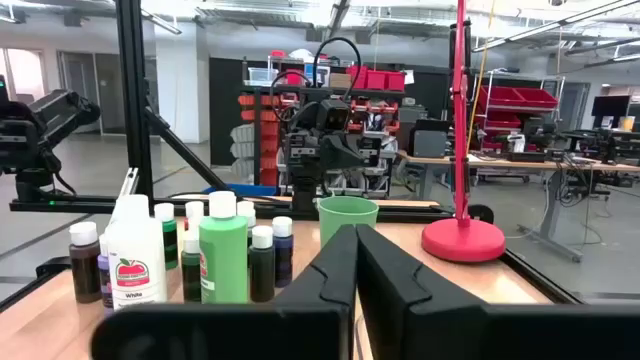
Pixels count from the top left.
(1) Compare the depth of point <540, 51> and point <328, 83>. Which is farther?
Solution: point <540, 51>
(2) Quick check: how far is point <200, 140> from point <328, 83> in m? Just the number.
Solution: 3.51
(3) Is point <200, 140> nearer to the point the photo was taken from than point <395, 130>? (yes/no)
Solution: no
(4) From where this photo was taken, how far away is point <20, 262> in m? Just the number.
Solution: 2.07
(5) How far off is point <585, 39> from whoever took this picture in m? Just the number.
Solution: 4.81
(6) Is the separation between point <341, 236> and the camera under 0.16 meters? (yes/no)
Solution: yes
